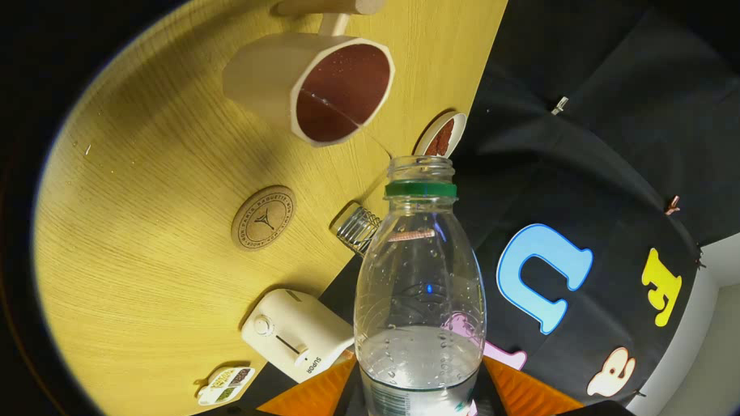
camera range to pixel (422, 386):
81 mm
camera range to pixel (265, 254):
321 mm
camera range to pixel (595, 289):
563 mm
camera range to pixel (298, 370):
303 mm
camera range to pixel (618, 121):
615 mm
camera range to pixel (379, 146):
442 mm
pixel (559, 293) distance to camera:
582 mm
